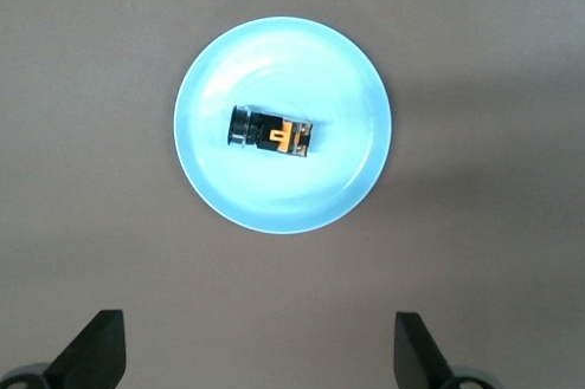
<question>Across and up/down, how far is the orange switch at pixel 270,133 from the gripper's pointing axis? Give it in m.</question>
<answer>left by 0.004 m; up by 0.068 m</answer>
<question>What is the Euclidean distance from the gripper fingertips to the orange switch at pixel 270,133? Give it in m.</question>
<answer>0.227 m</answer>
